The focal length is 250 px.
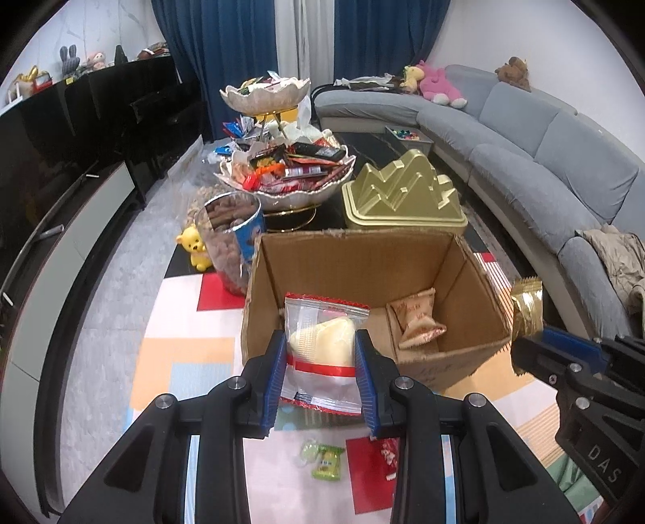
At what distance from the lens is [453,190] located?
0.34 metres

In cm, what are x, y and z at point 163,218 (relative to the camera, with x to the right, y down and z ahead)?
(-97.0, -34.6, 128.8)

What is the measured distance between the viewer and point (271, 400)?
0.08 metres

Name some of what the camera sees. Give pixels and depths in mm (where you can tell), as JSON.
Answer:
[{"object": "gold mountain-shaped tin", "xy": [403, 194], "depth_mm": 340}, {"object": "grey sofa", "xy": [544, 141]}, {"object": "yellow bear toy", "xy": [196, 246], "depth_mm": 401}, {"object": "open cardboard box", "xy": [355, 258], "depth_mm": 290}, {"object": "two-tier snack bowl", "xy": [282, 165], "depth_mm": 430}]

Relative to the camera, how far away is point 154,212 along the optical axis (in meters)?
1.34

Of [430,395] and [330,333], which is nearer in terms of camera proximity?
[430,395]

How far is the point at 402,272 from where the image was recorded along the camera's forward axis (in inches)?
12.26

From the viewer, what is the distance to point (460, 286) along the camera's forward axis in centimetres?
26.6

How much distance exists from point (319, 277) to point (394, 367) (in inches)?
8.92

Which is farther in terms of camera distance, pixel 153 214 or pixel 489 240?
pixel 153 214

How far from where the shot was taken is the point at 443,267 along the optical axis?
30.1 centimetres

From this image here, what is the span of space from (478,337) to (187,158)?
0.58 metres

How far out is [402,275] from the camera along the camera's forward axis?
0.31 m

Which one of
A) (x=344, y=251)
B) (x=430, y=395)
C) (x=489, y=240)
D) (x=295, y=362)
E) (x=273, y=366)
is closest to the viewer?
(x=430, y=395)

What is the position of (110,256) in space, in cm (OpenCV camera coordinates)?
(-125.1, -10.8, 109.0)

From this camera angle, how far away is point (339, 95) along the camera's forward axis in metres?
1.50

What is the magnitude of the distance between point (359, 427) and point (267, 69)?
2.63 meters

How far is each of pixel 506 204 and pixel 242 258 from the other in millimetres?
1139
